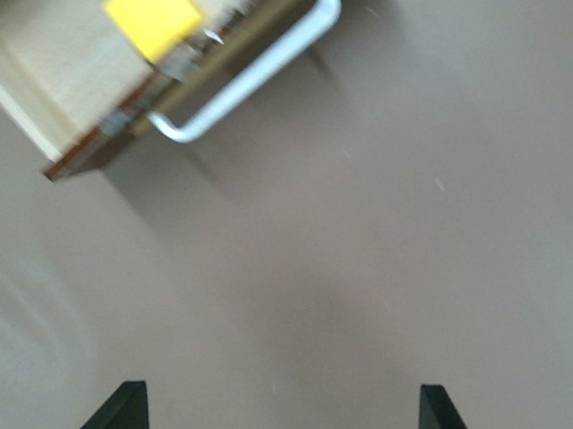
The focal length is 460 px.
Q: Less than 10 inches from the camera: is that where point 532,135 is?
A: no
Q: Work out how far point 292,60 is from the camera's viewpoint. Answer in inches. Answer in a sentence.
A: Along the camera's viewing axis, point 292,60 is 18.9 inches out.
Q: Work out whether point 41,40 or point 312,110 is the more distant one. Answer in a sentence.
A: Between point 41,40 and point 312,110, the greater distance from the camera belongs to point 312,110.
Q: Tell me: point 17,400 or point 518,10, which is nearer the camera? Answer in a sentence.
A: In this photo, of point 17,400 and point 518,10, the one closer to the camera is point 518,10.
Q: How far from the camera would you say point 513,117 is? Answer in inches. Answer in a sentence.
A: As far as I can tell, point 513,117 is 18.4 inches from the camera.
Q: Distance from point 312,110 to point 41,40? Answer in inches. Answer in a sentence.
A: Taking depth into account, point 41,40 and point 312,110 are 9.8 inches apart.
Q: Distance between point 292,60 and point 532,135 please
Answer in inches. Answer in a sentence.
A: As the crow flies, point 292,60 to point 532,135 is 10.3 inches.
